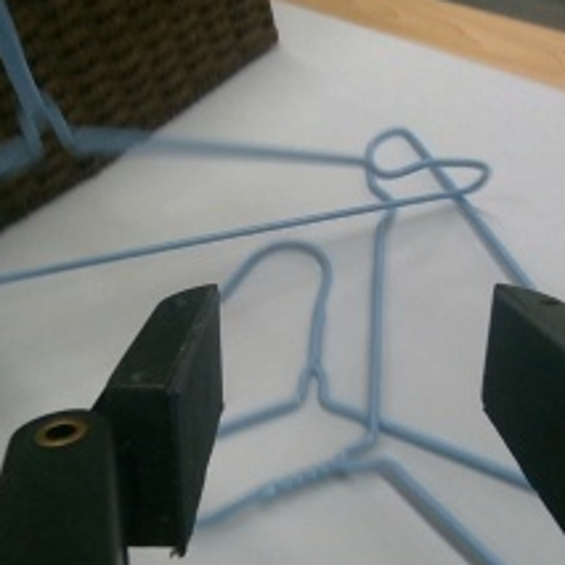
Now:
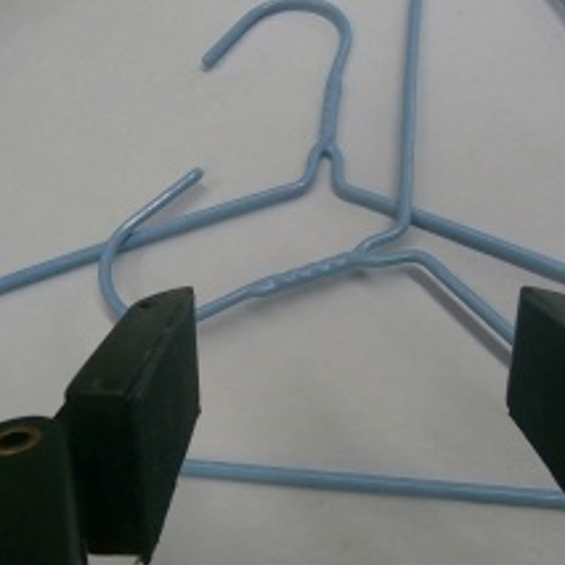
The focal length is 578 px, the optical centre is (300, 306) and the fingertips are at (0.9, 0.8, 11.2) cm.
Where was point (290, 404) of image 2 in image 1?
out of view
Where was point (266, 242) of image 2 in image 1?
[269, 451]
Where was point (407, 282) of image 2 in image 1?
[378, 481]
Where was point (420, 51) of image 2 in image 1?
[383, 283]
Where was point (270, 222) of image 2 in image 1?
[272, 433]
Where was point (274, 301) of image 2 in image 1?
[276, 501]
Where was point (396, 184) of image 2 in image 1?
[367, 396]
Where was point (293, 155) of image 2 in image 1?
[288, 374]
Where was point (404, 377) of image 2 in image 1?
[377, 563]
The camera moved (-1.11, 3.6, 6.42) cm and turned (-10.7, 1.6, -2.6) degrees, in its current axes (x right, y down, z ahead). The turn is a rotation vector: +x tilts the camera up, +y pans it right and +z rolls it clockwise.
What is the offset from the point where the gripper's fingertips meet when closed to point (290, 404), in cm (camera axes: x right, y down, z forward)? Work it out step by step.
Match in image 1: out of view, so can't triangulate
Depth ≈ 17.1 cm
Right of the camera = (x - centre x) · depth / focal length = (290 - 300) · 17.1 / 578 = -0.3 cm
Down from the camera = (y - centre y) · depth / focal length = (404 - 306) · 17.1 / 578 = 2.9 cm
From the fingertips = (right, down, depth) - fingertips = (-0.3, 2.9, 17.1) - (0.9, 0.8, 11.2) = (-1.2, 2.1, 5.9) cm
Between the fingers? no
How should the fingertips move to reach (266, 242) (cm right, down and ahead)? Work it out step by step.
Match in image 1: (269, 451)
Lens distortion: small
With the camera's turn undone = (269, 451) rotated by (10.7, -1.6, 2.6) degrees = (250, 339)
Disparity in y = 339 - 242 = 97 px
Pixels from centre = 339 - 306 = 33 px
Depth = (focal length · move down - pixels from centre · move ahead) / disparity = (578 · 3.6 - 33 · 6.42) / 97 = (2080.8 - 211.86) / 97 = 1868.94 / 97 = 19.3 cm
Right of the camera = (x - centre x) · depth / focal length = (266 - 300) · 19.3 / 578 = -1.1 cm
Down from the camera = (y - centre y) · depth / focal length = (242 - 306) · 19.3 / 578 = -2.1 cm
From the fingertips = (right, down, depth) - fingertips = (-1.1, -2.1, 19.3) - (0.9, 0.8, 11.2) = (-2.0, -2.9, 8.1) cm
Between the fingers? no
